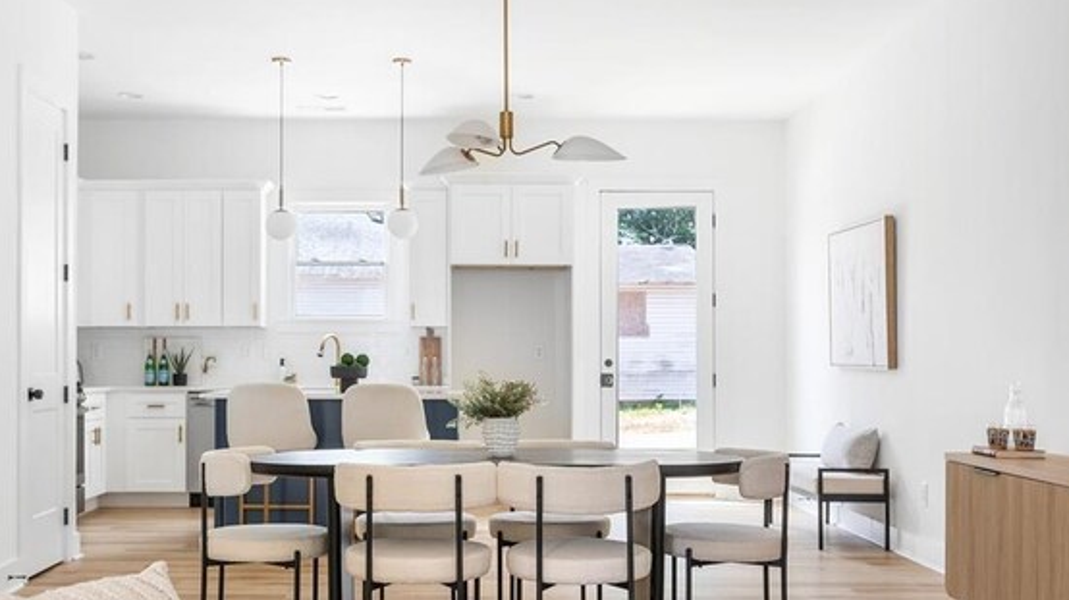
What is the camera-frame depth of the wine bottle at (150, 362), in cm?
852.3
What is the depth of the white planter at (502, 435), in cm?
425.8
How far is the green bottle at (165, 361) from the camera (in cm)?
854.7
